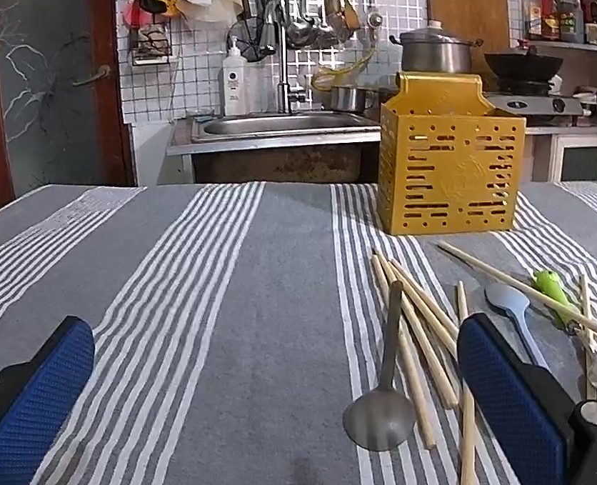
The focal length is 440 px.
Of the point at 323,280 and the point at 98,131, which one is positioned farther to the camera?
the point at 98,131

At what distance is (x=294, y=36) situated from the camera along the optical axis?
1394 mm

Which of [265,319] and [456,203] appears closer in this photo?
[265,319]

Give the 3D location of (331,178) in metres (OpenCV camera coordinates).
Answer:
(0.093, -0.177, 1.225)

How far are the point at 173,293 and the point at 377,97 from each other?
1.36m

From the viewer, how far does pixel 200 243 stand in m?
0.44

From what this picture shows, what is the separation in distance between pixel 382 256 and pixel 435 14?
1578mm

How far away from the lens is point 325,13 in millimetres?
1449

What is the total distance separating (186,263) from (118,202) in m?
0.22

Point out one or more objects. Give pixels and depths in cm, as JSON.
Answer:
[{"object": "spoon", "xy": [380, 407], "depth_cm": 22.2}]

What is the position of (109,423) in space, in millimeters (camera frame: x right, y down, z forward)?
(-100, 101, 211)

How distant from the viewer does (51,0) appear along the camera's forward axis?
126.7 centimetres

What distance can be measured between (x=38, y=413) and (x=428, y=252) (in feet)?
1.28

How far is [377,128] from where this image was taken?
1.13 meters

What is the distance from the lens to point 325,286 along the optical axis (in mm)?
365

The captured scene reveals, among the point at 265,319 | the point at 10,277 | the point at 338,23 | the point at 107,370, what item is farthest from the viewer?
the point at 338,23

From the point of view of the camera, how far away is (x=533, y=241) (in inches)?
16.85

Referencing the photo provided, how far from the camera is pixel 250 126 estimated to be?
1321 mm
